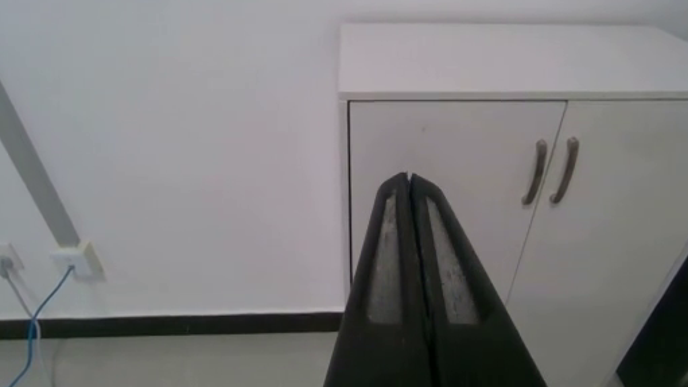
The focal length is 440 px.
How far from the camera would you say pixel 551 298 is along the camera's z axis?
608 mm

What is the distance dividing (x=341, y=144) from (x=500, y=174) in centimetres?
18.1

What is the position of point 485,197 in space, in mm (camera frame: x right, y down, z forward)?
(163, 5, 499)

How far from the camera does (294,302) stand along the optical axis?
96.6 centimetres

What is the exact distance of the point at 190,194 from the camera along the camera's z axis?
0.80m

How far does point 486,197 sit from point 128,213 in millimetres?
640

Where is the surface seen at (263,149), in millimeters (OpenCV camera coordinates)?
(-133, -73, 746)

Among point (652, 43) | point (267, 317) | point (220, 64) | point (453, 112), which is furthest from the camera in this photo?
point (267, 317)

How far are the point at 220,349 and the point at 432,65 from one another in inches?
31.22

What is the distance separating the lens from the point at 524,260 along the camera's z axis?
1.850 ft

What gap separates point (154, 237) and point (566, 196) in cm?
71.6

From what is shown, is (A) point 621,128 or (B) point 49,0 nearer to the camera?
(A) point 621,128

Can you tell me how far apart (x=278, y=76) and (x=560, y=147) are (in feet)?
1.36

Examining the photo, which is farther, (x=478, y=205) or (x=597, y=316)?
(x=597, y=316)

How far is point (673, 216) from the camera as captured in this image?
0.52 meters

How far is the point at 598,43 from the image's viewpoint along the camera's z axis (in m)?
0.55

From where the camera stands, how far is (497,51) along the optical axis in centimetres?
51.0

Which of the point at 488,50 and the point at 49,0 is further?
the point at 49,0

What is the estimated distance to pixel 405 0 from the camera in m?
0.62

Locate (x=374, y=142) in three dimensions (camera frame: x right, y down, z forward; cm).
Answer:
(3.2, -5.2, 45.1)

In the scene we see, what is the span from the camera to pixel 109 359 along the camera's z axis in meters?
0.98

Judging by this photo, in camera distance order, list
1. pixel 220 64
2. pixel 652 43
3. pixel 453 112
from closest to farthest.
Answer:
pixel 453 112 → pixel 652 43 → pixel 220 64

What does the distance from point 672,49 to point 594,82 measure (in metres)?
0.21
